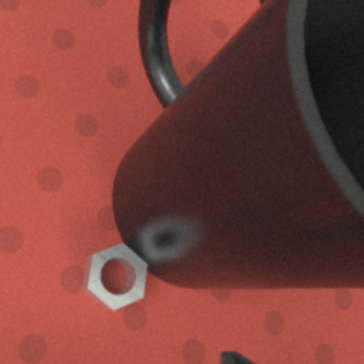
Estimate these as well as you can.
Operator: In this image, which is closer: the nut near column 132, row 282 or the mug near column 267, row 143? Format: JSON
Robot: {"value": "mug"}
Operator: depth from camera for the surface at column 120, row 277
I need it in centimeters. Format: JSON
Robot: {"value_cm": 14}
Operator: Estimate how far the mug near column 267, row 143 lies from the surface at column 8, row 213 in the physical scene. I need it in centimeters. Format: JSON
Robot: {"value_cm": 10}
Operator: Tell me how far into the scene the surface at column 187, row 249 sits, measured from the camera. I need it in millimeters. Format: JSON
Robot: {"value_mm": 107}
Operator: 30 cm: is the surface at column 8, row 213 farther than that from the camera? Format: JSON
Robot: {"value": false}
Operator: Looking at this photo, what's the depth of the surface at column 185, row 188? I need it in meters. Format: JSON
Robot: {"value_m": 0.09}
